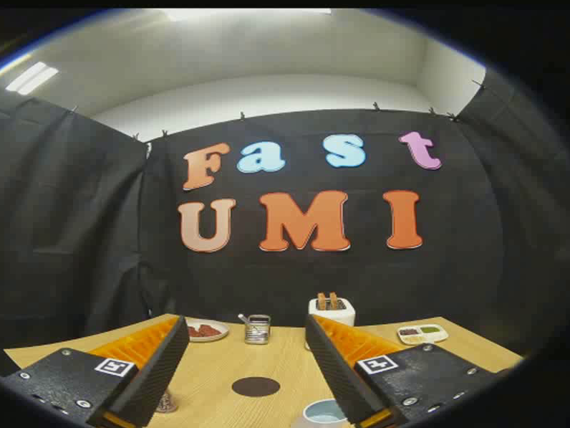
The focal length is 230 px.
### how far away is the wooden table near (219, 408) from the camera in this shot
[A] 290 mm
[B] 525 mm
A

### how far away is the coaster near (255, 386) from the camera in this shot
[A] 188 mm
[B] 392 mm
B

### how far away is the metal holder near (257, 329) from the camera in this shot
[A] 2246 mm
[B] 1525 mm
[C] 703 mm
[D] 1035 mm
C

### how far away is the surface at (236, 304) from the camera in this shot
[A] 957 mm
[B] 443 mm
A

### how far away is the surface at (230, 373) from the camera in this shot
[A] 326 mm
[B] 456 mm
B

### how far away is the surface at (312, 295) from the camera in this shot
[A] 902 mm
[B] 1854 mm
A

